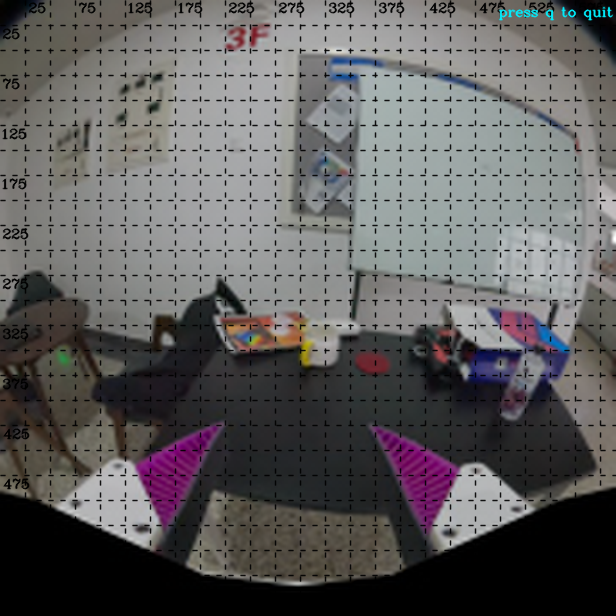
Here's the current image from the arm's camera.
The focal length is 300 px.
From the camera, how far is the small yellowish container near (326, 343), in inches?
26.9 inches
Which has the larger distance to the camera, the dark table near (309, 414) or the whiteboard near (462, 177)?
The whiteboard
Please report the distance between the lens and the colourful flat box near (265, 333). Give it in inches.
33.6 inches
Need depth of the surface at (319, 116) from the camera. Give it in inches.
50.5 inches
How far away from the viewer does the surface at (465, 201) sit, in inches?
39.3 inches
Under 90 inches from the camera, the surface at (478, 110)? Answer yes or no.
Yes
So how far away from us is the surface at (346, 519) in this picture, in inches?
40.4 inches
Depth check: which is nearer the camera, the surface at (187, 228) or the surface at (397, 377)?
The surface at (397, 377)
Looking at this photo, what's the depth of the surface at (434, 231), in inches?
41.4 inches
